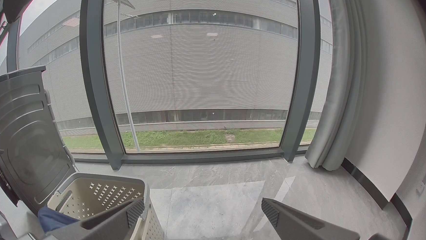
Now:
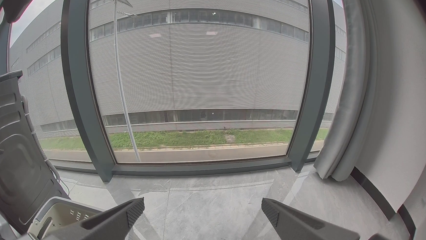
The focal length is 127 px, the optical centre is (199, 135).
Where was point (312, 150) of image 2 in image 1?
[302, 142]
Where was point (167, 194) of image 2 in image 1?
[172, 178]
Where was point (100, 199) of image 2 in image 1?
hidden
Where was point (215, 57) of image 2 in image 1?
[214, 60]
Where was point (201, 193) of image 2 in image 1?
[201, 178]
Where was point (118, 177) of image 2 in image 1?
[127, 165]
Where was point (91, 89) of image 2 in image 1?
[105, 86]
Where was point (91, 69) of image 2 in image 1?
[105, 69]
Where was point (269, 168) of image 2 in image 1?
[263, 158]
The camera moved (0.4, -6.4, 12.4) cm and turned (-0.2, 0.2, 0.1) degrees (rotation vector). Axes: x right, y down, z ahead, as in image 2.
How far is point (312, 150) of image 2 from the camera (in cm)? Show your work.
In image 1: (302, 142)
Lens distortion: too large to triangulate
Depth by eye: about 98.1 cm
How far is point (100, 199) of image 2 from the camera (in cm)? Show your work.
In image 1: hidden, so can't triangulate
Depth by eye: about 64.4 cm
